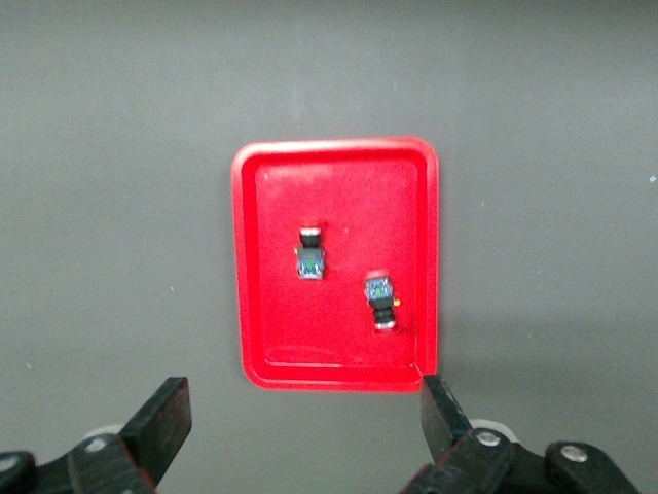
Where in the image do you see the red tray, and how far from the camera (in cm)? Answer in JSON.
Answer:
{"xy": [339, 184], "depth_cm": 52.8}

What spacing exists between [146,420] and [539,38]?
566 mm

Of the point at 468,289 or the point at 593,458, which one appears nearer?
the point at 593,458

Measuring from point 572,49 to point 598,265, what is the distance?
268 millimetres

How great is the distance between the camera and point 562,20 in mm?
474

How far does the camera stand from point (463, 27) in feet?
1.597

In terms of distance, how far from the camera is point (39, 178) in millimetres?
572

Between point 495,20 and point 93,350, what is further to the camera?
point 93,350

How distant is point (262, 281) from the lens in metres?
0.558

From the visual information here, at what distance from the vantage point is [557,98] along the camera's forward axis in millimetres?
486

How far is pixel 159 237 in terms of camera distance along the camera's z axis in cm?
56.5

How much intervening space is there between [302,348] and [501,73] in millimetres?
443

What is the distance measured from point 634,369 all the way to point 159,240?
2.187 ft

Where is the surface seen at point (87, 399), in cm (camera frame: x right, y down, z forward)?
(-37.9, 23.0, 61.2)

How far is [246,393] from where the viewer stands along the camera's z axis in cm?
58.2

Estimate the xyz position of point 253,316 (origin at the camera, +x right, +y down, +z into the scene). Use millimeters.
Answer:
(-109, 90, 554)

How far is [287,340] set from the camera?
1.857 feet

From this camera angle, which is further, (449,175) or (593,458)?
(449,175)
